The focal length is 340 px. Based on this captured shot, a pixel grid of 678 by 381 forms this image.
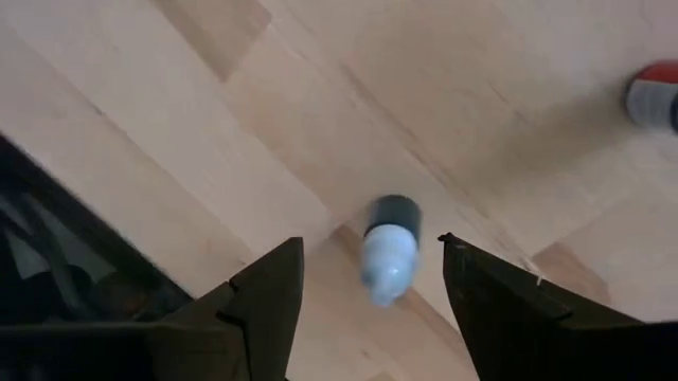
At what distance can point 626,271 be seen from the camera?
120 mm

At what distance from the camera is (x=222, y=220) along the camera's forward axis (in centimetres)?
15.6

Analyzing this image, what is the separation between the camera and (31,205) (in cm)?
18.0

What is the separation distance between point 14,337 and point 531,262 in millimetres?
140

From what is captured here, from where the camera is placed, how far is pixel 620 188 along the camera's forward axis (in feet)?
0.364

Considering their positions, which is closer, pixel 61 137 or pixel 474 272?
pixel 474 272

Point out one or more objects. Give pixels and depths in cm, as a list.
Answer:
- teal bottle (389, 249): 10.1 cm

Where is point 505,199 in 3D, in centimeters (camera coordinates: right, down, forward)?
(5.7, 0.3, 12.1)

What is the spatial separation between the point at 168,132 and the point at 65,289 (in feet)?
0.383

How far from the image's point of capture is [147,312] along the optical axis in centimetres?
17.3

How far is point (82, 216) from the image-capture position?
6.90 inches

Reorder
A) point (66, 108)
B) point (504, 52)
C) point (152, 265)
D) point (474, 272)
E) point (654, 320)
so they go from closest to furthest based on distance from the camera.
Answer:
point (474, 272) → point (504, 52) → point (654, 320) → point (66, 108) → point (152, 265)

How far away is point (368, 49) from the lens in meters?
0.114

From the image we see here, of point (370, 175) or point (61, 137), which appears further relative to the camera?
point (61, 137)

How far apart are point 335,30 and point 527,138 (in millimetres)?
73

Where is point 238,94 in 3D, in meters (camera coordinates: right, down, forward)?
(-0.040, -0.037, 0.131)

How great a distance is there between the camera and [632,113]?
0.099m

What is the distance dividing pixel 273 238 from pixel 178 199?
0.158 feet
